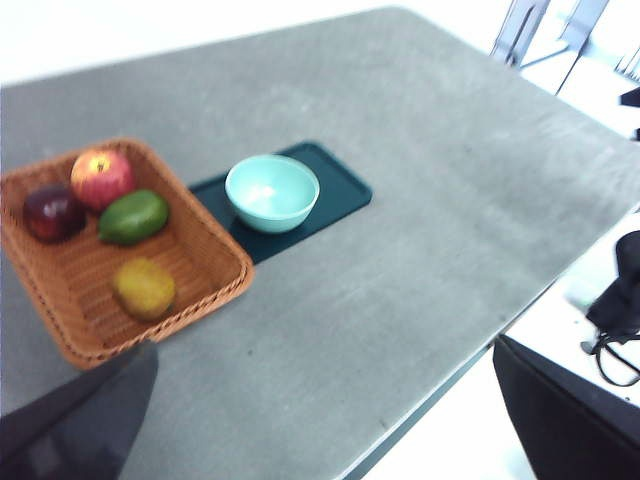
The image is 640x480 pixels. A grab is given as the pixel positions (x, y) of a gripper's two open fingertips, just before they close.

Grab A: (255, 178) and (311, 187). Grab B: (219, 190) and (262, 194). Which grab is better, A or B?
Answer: B

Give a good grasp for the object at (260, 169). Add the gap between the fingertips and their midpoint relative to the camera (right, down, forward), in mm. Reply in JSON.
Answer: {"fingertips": [[276, 206], [322, 219]], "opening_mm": 67, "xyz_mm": [-39, -38, 626]}

